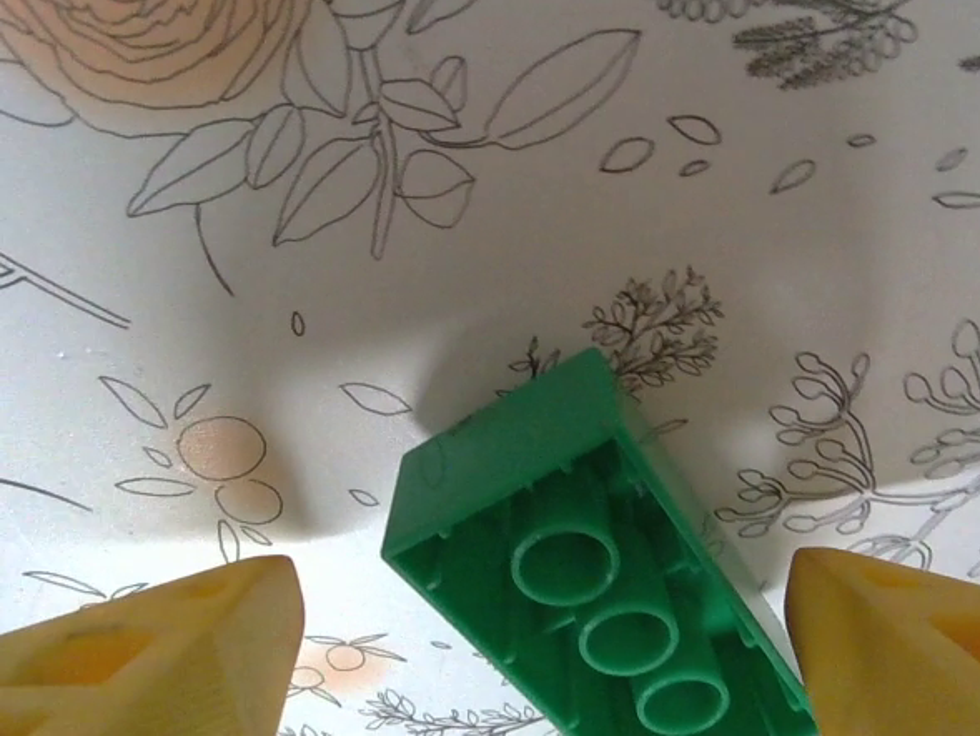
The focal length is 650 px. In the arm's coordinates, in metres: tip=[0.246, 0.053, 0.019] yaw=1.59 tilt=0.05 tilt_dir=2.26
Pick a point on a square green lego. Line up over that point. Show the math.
Square green lego: pixel (544, 520)
Going straight down, the gripper lands at: (545, 583)
Error right in the picture: about -0.001 m
Error up in the picture: about 0.020 m
Picture right, in the arm's axes = (cos(yaw), sin(yaw)) = (cos(1.59), sin(1.59)) = (-0.019, 1.000)
Picture up, in the arm's axes = (-sin(yaw), cos(yaw)) = (-1.000, -0.019)
Move = error right * picture right + error up * picture up = -0.001 * (-0.019, 1.000) + 0.020 * (-1.000, -0.019) = (-0.020, -0.001) m
New position = tip + move = (0.246, 0.053) + (-0.020, -0.001) = (0.226, 0.052) m
Distance to move = sqrt((-0.020)^2 + (-0.001)^2) = 0.02002 m
Lined up to begin with (within 0.02 m)? 0.02002 >= 0.02, so no
